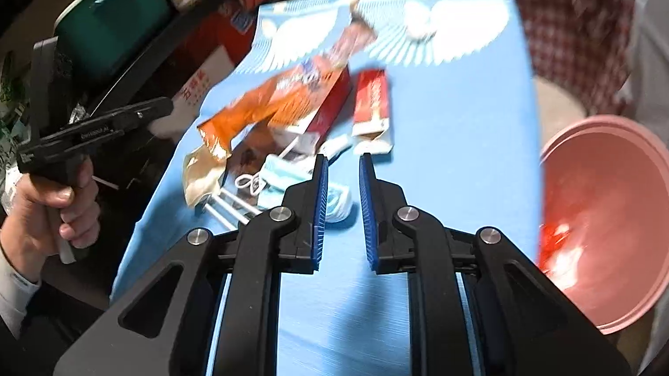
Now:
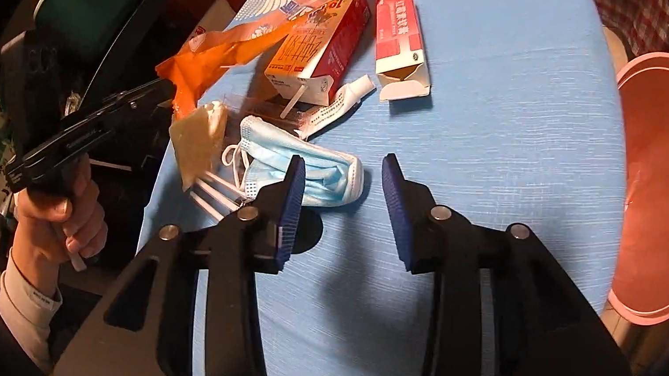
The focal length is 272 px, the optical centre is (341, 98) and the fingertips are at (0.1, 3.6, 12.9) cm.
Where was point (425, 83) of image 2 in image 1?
[389, 143]
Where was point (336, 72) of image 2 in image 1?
[323, 130]
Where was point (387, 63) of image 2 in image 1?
[362, 127]
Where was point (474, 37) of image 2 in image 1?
[430, 111]
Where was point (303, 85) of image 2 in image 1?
[296, 137]
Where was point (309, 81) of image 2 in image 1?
[302, 135]
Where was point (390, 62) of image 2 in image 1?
[364, 126]
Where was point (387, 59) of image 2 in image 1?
[362, 123]
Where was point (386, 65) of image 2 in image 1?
[360, 129]
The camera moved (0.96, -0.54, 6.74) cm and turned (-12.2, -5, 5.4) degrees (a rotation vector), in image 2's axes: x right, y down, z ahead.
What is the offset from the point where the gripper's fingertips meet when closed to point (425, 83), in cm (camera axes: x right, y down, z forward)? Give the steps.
Match in image 1: (389, 143)
Lens distortion: too large to triangulate
Estimated depth ≈ 17.6 cm
Right of the camera ≈ 5.6 cm
Down from the camera ≈ -1.0 cm
Offset = (right, down, depth) - fingertips = (5.6, -1.0, 17.6) - (0.1, 3.6, 12.9) = (5.5, -4.6, 4.7) cm
Is that point where the fingertips would close? no
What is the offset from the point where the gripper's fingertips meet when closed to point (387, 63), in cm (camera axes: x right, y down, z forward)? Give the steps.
Match in image 1: (362, 127)
Lens distortion: small
Corrected for the turn = (362, 127) rotated by (12.2, 5, -5.4) degrees = (386, 66)
Parallax in y = 66 - 63 = 3 px, too small to triangulate
Estimated depth ≈ 18.1 cm
Right of the camera = (x - centre x) · depth / focal length = (387 - 341) · 18.1 / 272 = 3.1 cm
Down from the camera = (y - centre y) · depth / focal length = (63 - 98) · 18.1 / 272 = -2.3 cm
Offset = (right, down, depth) - fingertips = (3.1, -2.3, 18.1) - (0.1, 3.6, 12.9) = (3.0, -5.9, 5.2) cm
Is that point where the fingertips would close? no
